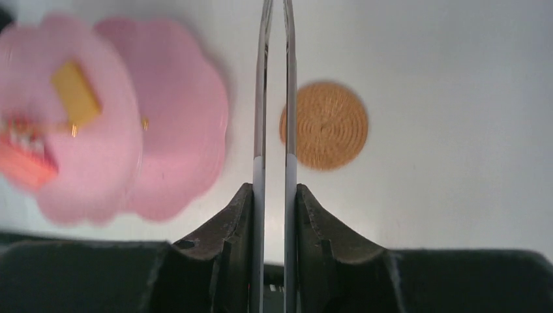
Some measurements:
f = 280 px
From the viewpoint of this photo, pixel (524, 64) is 27 cm away.
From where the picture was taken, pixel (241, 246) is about 8 cm away.
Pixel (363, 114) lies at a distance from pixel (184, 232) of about 28 cm.
